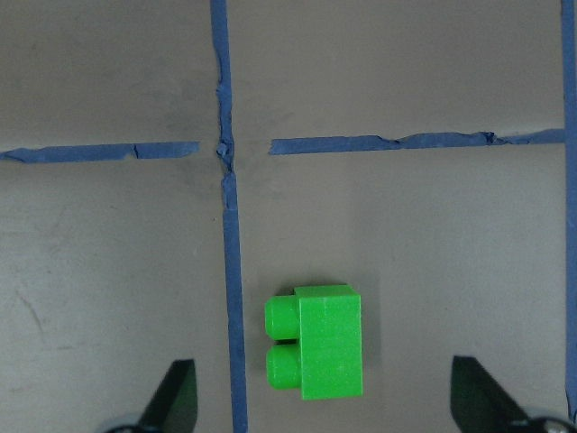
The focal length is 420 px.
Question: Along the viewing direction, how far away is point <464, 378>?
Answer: Roughly 13.4 centimetres

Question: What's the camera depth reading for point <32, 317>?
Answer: Roughly 26.2 centimetres

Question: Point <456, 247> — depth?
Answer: Roughly 28.3 centimetres

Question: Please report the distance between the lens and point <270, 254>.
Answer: Roughly 27.3 centimetres

